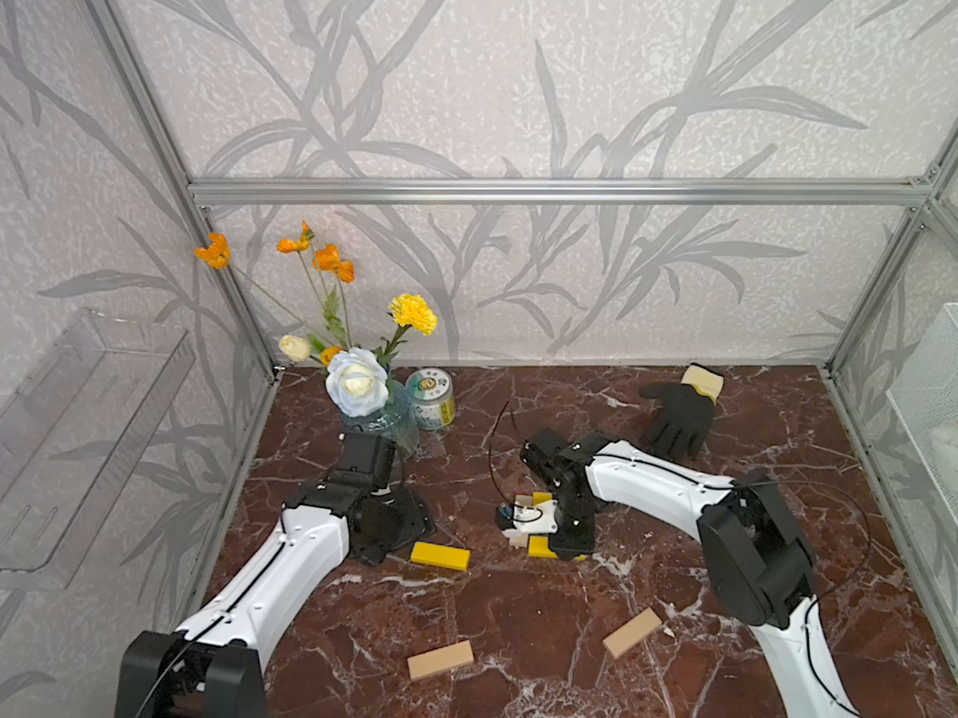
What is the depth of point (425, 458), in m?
1.091
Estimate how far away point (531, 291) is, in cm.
114.7
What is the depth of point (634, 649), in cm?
86.7
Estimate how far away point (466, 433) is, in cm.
112.6
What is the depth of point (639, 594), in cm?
92.5
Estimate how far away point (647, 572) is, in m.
0.948
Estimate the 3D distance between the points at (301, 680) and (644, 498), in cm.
55.9
